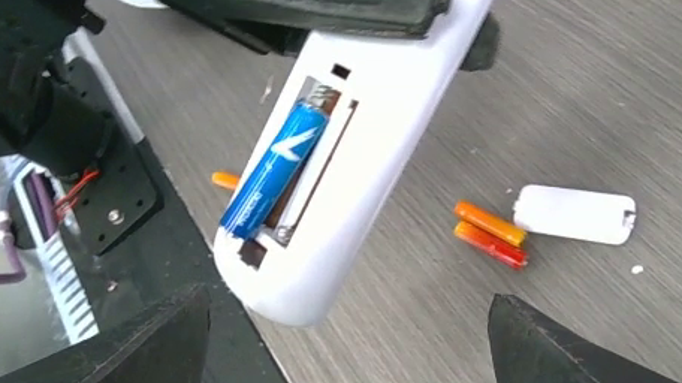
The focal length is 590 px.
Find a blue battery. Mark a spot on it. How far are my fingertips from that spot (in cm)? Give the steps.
Where the fingertips would meet: pixel (347, 302), depth ≈ 14.9 cm
Blue battery: pixel (307, 120), depth ≈ 15.8 cm
Forward = object depth − fingertip depth = 15.8 − 14.9 = 0.9 cm
Right of the fingertips ≈ -1.1 cm
Down from the fingertips ≈ -4.8 cm
Total distance = √(forward² + right² + down²) = √(0.9² + (-1.1)² + (-4.8)²) = 5.0 cm
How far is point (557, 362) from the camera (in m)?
0.098
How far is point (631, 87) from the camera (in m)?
0.326
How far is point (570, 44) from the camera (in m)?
0.349
